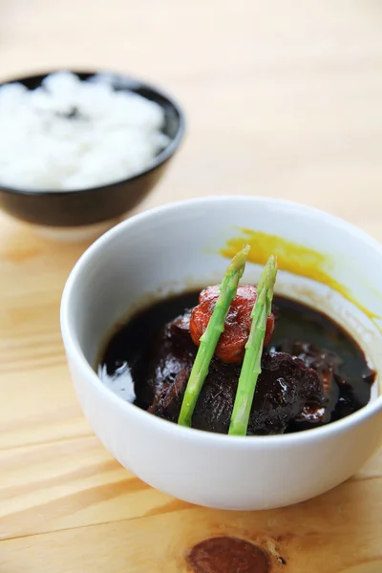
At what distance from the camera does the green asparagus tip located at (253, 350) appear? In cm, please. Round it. 35 cm
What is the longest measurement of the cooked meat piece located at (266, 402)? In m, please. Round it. 0.07 m
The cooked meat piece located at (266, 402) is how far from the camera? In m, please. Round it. 0.36 m
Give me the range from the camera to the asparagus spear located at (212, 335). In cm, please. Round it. 36 cm
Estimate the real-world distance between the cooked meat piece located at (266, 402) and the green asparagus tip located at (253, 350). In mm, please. 25 mm
